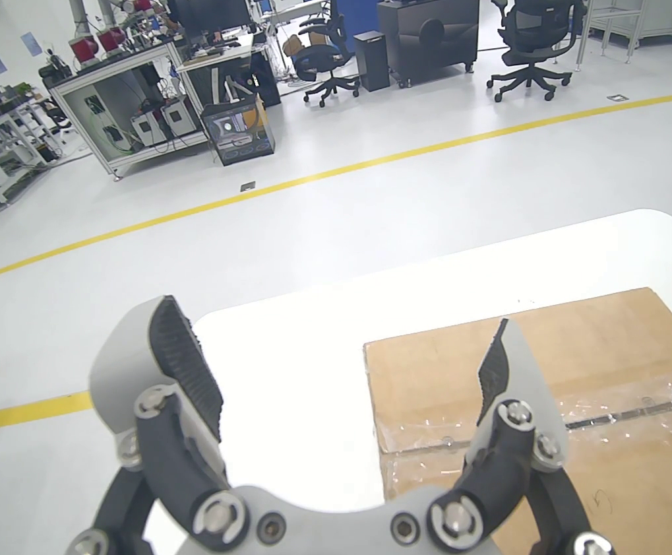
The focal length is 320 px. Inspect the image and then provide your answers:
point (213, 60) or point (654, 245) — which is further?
point (213, 60)

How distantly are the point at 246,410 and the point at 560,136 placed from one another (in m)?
2.49

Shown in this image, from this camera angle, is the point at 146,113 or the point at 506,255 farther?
the point at 146,113

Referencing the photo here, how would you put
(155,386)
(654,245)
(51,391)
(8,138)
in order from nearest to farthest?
(155,386)
(654,245)
(51,391)
(8,138)

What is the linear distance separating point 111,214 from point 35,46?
342.2 cm

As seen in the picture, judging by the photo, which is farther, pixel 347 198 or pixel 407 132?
pixel 407 132

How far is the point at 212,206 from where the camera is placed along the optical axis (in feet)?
7.49

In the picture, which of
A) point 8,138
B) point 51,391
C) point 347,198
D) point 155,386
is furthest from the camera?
point 8,138

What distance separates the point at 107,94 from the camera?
2794 millimetres

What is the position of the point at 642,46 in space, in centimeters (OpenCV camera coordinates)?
(316.1, -241.3, 303.0)

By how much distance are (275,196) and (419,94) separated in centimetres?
192.1

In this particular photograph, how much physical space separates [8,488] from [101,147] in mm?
2899

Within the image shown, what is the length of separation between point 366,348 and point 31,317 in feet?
7.88

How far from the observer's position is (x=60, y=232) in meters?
2.54

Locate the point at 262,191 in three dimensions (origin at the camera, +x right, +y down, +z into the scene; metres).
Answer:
(-0.522, -0.608, 2.291)

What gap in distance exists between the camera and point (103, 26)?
304.5 centimetres

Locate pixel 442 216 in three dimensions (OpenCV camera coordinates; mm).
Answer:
(563, -322, 1676)

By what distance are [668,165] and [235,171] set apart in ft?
9.34

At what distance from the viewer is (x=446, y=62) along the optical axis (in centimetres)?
314.5

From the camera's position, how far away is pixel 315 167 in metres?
2.39

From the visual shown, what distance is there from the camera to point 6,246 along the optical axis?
103.57 inches

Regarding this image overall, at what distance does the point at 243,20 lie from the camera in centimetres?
290.4

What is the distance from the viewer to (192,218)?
2.22 m
